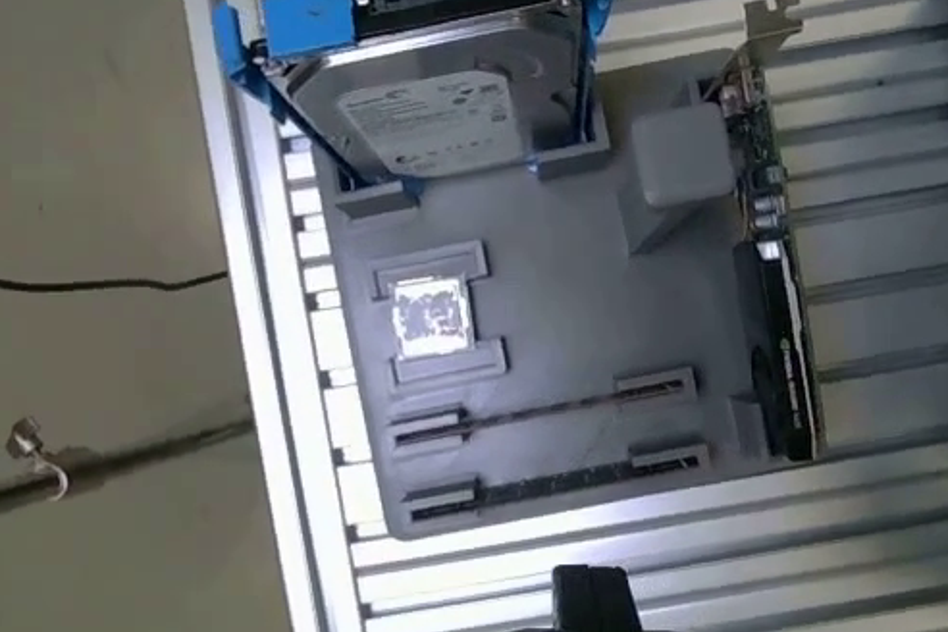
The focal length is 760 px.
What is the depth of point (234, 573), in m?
1.20
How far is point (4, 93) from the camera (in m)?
1.17
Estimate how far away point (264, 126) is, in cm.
37.9
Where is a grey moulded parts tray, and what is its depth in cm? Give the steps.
Pixel: (555, 357)
Edges: (532, 165), (594, 504)
Size in pixels = √((594 - 532)² + (504 - 165)²) = 345 px
True size ≈ 16.8 cm
Distance from the camera = focal length · true size / size in pixels = 760 · 16.8 / 345 = 37.0 cm
